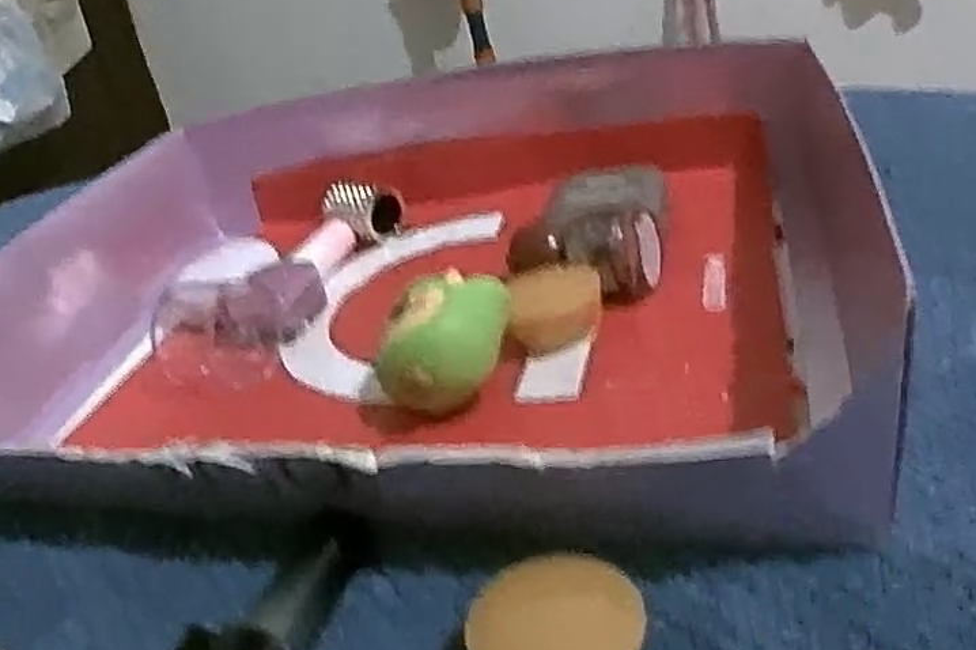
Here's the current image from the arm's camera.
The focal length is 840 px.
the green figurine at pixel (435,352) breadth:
1.3 inches.
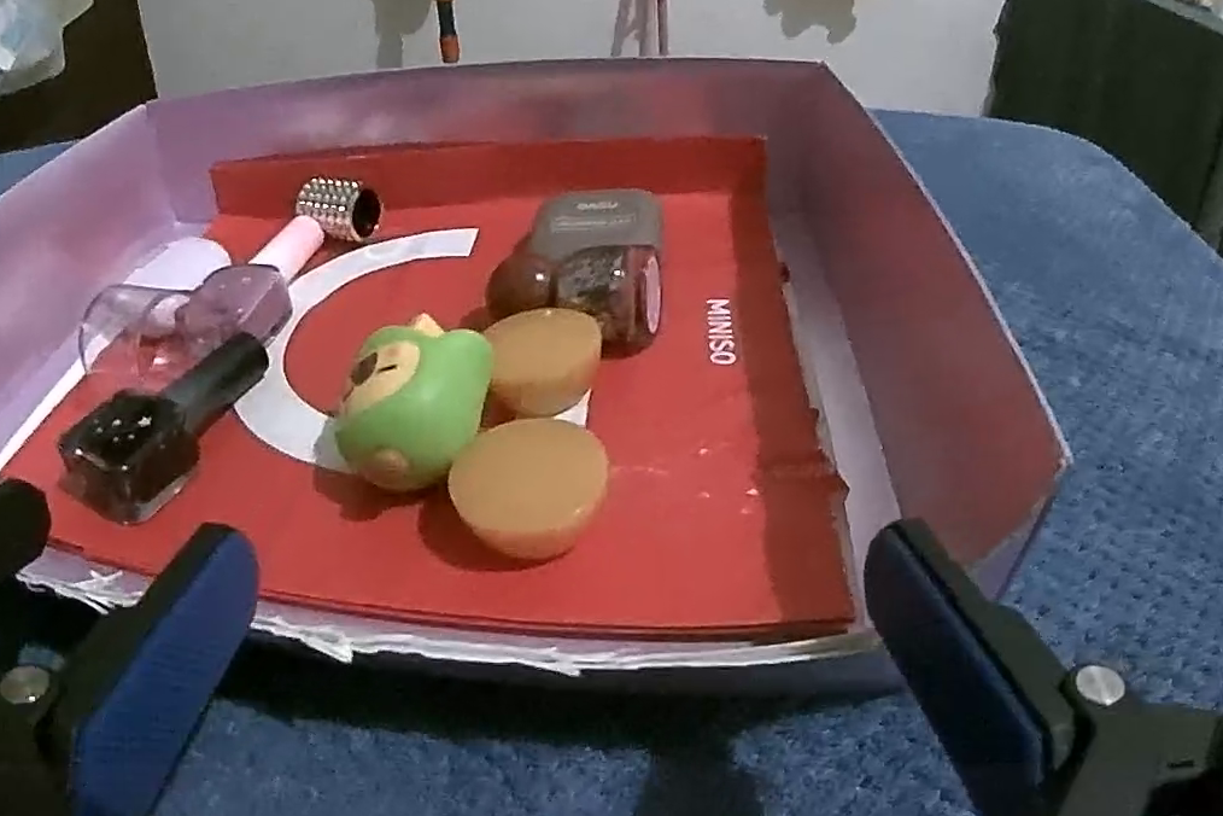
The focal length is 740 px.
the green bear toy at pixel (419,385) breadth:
1.4 inches.
